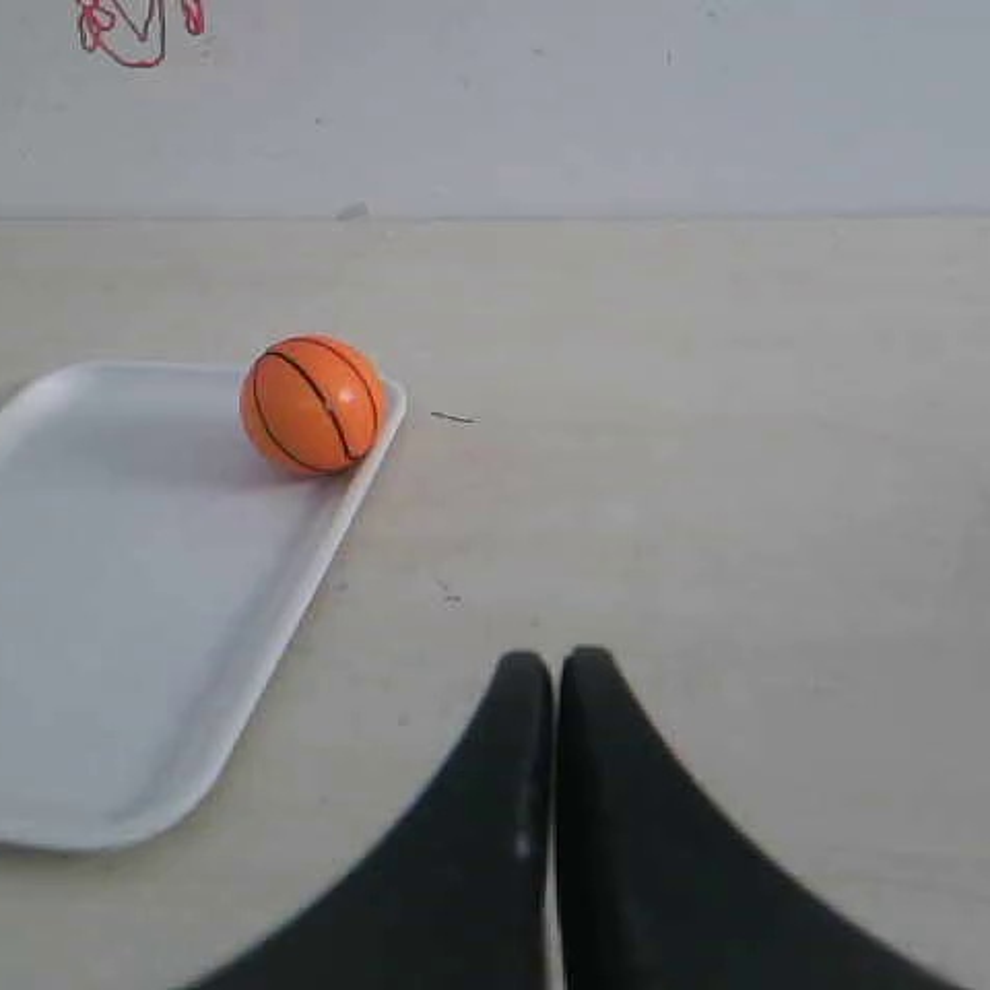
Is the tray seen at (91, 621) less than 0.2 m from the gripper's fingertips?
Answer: No.
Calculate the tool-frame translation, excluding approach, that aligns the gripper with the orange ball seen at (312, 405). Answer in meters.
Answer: 0.097 m left and 0.054 m down.
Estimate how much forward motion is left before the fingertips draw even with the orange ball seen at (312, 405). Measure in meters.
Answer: Roughly 0.293 m.
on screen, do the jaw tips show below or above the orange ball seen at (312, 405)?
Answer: Below.
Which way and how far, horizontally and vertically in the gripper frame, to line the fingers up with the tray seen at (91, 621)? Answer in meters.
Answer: 0.171 m left and 0.120 m down.
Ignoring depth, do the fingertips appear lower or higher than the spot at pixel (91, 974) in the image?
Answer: Higher.
